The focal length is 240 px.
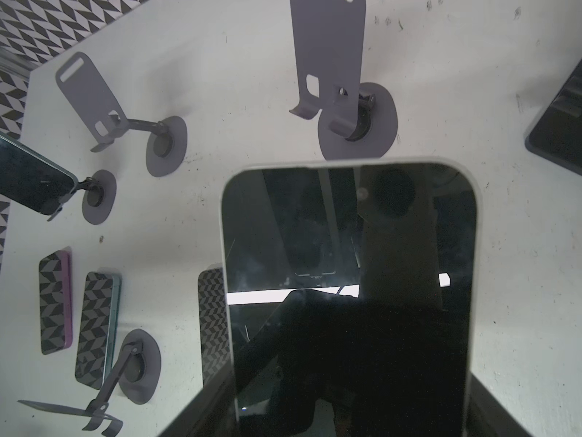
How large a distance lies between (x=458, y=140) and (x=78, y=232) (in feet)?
1.883

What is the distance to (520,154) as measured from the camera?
166 mm

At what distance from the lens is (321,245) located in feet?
0.213

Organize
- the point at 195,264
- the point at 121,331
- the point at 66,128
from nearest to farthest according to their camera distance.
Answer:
the point at 195,264 < the point at 121,331 < the point at 66,128

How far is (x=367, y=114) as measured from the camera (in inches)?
9.14

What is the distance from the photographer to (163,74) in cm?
42.7

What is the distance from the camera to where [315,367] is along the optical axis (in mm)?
68

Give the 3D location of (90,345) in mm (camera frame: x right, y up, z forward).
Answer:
(-276, -170, 392)

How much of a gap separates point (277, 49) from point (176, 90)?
0.175 m

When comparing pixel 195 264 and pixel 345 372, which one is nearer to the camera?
pixel 345 372

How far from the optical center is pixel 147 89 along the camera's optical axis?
0.441 meters

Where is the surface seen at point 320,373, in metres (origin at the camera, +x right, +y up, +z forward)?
(0.009, -0.042, 0.067)

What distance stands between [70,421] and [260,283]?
20.49 inches

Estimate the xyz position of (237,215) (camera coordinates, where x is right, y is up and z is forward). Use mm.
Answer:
(-14, 0, 73)

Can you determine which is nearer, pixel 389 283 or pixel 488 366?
pixel 389 283

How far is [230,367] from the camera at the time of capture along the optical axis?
77mm

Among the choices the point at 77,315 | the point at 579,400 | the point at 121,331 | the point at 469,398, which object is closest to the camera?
the point at 469,398

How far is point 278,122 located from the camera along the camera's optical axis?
11.65 inches

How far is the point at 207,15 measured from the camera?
399 millimetres

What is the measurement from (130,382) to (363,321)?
0.404 meters

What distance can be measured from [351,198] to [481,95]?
0.711 feet

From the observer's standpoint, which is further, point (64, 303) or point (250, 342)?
point (64, 303)

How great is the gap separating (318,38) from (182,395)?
0.365 meters
